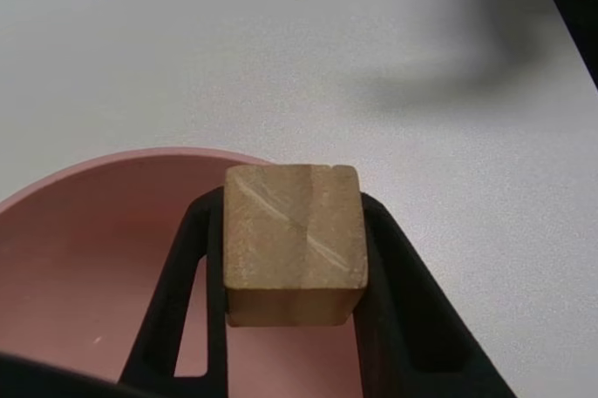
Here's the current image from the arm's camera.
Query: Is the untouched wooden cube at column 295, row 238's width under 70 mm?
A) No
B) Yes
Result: B)
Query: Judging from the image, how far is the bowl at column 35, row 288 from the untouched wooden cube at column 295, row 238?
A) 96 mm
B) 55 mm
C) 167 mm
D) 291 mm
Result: A)
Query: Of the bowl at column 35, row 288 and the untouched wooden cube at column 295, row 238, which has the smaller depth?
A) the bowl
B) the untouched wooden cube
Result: B)
